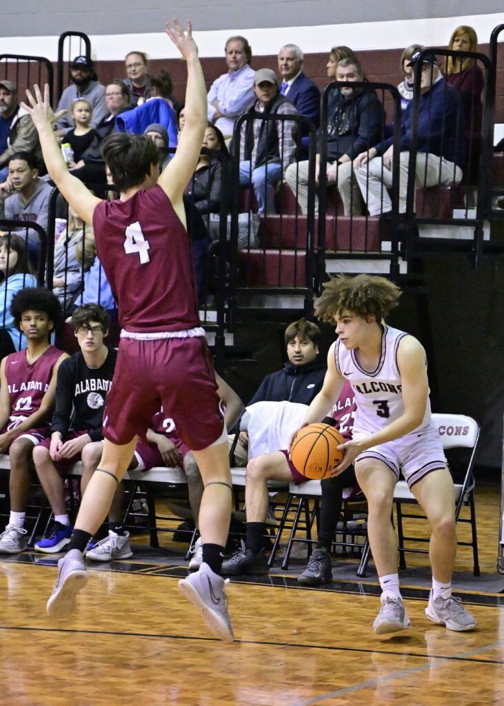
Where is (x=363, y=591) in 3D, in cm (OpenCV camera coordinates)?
(59, 126, 996)

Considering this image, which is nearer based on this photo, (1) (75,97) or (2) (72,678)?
(2) (72,678)

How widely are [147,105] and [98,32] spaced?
4463 millimetres

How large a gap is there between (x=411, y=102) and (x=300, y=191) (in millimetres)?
1317

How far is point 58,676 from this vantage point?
679 cm

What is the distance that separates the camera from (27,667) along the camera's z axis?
6.99 metres

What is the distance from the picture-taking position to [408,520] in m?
15.0

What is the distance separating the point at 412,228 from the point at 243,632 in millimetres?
6083

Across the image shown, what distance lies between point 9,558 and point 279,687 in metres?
5.10

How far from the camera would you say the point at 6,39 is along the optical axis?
869 inches

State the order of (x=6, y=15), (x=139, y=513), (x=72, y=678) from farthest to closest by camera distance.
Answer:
(x=6, y=15), (x=139, y=513), (x=72, y=678)

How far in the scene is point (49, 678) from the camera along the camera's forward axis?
22.1 ft

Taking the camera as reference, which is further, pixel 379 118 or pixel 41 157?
pixel 41 157

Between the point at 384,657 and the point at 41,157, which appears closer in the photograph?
the point at 384,657

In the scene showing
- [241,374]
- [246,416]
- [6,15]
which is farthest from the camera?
[6,15]

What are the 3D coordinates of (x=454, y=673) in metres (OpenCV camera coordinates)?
(0.76, 1.20, 7.06)

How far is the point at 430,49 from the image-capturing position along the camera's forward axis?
1391cm

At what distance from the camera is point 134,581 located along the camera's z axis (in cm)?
1027

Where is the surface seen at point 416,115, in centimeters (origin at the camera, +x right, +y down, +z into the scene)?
(120, -174, 1375)

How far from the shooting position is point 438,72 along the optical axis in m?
15.2

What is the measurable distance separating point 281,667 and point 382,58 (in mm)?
13101

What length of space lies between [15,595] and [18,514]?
8.84 ft

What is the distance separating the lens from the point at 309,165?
45.1 ft
